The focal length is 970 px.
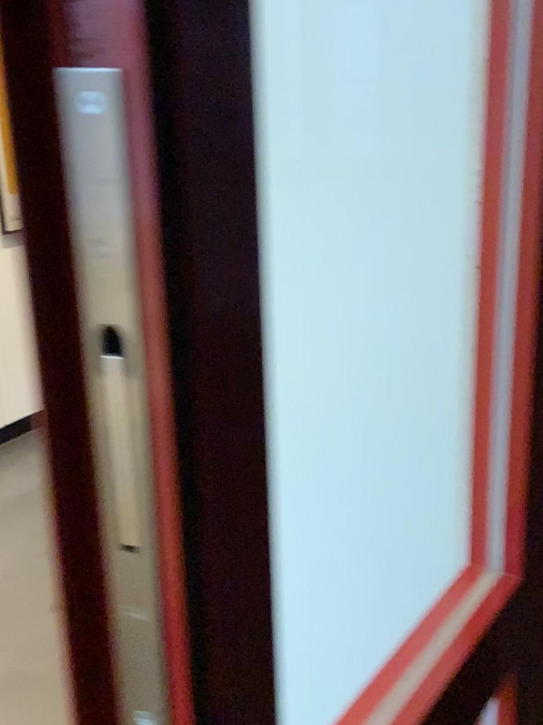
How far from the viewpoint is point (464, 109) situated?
1.12 meters

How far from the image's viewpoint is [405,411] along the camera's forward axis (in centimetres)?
128

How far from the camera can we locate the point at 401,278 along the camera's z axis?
1.23 m

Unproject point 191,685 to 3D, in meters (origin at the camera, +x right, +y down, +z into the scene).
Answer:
(-0.04, 0.17, 0.53)

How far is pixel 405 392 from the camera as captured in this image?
1275 millimetres

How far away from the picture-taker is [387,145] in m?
1.17

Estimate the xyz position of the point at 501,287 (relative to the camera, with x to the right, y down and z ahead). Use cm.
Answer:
(21, -7, 87)

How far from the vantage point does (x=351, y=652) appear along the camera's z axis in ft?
4.49

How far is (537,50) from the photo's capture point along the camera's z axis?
0.78 m

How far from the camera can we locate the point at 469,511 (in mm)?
921

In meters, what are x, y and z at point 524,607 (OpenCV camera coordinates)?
(0.24, 0.24, 0.94)

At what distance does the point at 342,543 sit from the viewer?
1.32m
